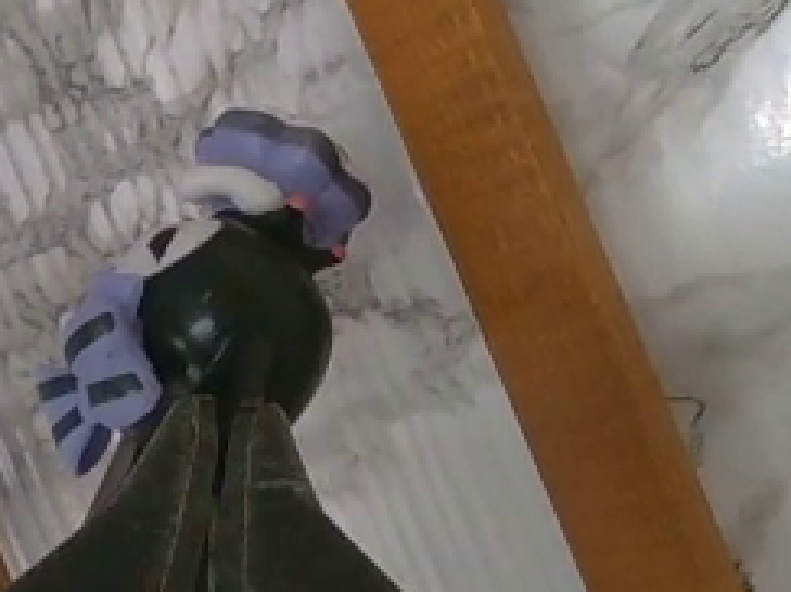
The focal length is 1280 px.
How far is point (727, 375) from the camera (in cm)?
19.2
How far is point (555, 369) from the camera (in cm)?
18.3
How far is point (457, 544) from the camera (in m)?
0.229
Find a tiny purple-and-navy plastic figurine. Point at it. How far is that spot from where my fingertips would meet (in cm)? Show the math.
Where the fingertips would meet: pixel (230, 433), depth ≈ 14.9 cm
Tiny purple-and-navy plastic figurine: pixel (216, 307), depth ≈ 14.9 cm
Forward = object depth − fingertip depth = 14.9 − 14.9 = 0.0 cm
Right of the fingertips ≈ -0.2 cm
Down from the fingertips ≈ -1.5 cm
Distance = √(forward² + right² + down²) = √(0.0² + (-0.2)² + (-1.5)²) = 1.5 cm
